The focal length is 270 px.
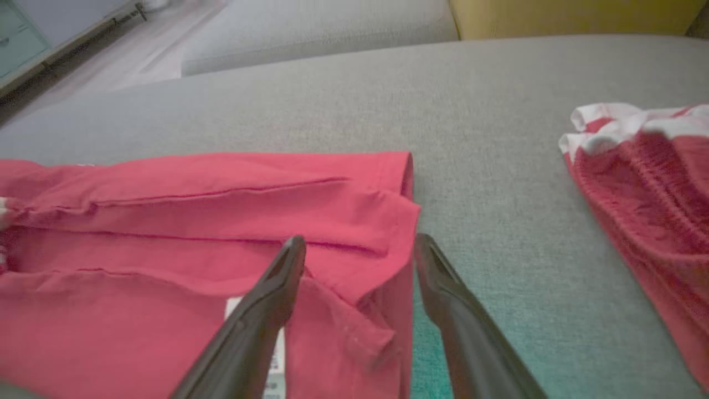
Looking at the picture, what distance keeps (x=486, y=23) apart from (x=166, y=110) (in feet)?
1.518

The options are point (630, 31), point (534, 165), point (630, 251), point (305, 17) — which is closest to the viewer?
point (630, 251)

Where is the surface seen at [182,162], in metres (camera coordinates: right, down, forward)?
(-0.116, -0.040, 0.181)

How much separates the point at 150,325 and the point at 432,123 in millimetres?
218

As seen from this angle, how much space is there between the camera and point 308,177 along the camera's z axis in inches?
5.52

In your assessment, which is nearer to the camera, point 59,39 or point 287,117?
point 287,117

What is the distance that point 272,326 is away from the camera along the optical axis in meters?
0.077

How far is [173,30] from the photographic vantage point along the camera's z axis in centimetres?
199.8

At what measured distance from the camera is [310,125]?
0.221m

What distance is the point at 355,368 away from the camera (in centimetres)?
10.3

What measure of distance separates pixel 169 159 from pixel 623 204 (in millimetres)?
274

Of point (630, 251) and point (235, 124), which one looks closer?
point (630, 251)

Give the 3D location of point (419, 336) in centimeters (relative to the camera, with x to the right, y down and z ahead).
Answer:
(2.9, 5.2, 12.3)

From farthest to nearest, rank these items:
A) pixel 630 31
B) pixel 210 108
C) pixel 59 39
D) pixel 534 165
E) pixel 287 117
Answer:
1. pixel 59 39
2. pixel 630 31
3. pixel 210 108
4. pixel 287 117
5. pixel 534 165

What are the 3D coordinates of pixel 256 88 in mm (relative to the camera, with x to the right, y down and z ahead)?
(-104, -141, 286)

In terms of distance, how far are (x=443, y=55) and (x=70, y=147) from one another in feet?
1.337

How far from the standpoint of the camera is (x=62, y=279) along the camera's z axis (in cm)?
16.1

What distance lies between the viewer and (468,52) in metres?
0.278

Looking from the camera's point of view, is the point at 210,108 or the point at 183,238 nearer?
the point at 183,238

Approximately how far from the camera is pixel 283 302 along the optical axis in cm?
8.3

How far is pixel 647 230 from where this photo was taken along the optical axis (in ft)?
0.396

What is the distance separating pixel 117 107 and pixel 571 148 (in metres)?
0.467

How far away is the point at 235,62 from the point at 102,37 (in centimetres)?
297.7
